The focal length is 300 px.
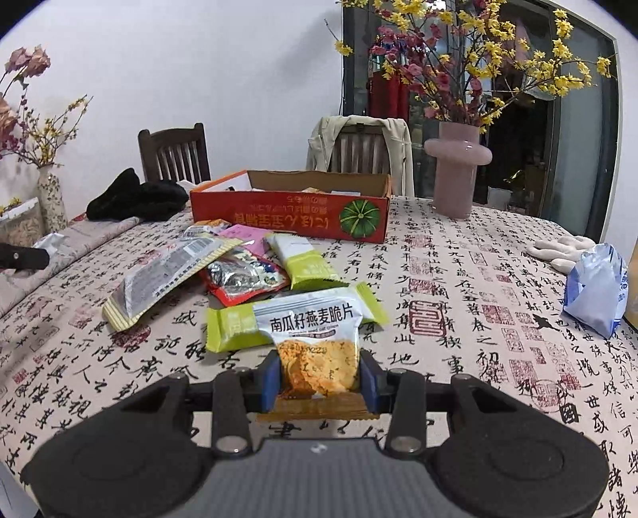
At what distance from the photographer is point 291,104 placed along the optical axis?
5.422 ft

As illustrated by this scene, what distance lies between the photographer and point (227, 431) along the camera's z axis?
0.059 m

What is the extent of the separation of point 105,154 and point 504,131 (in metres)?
3.838

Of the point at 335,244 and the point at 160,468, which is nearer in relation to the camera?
the point at 160,468

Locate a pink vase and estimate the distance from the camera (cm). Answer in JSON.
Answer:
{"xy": [457, 167], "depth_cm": 51.0}

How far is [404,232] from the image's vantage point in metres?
0.466

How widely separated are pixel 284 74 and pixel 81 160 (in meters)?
1.447

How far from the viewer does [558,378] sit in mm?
184

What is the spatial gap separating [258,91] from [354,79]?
639 millimetres

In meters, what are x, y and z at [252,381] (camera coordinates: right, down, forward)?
(-0.023, 0.032, 0.097)

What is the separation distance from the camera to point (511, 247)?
0.431 meters

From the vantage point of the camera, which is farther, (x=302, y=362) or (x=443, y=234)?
(x=443, y=234)

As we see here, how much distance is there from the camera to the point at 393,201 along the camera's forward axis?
25.14 inches

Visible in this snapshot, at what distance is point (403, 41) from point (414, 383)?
62.9cm

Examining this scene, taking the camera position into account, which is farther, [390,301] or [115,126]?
[115,126]

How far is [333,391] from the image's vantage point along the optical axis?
0.379 feet

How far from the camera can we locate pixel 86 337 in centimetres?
22.6

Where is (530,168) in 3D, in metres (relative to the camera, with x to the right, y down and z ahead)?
(2.634, -1.489, 2.817)

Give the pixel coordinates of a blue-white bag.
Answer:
[596, 289]
